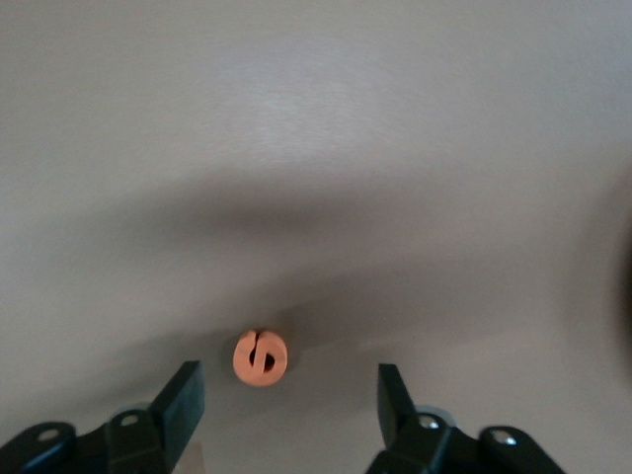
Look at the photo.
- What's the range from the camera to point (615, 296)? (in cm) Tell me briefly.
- Relative to the camera, point (615, 296) sits at a depth of 19.3 cm.
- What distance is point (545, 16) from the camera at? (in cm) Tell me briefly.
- Point (545, 16) is at a depth of 16.8 cm.
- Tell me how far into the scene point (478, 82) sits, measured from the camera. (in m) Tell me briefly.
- The distance from the camera to point (478, 82) is 0.171 m.
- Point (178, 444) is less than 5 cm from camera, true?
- no
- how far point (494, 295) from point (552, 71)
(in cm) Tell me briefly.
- Going straight from point (494, 295) to point (552, 71) covers 10.8 cm.
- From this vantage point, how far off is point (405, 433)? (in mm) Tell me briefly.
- In camera coordinates, point (405, 433) has a depth of 105 mm.
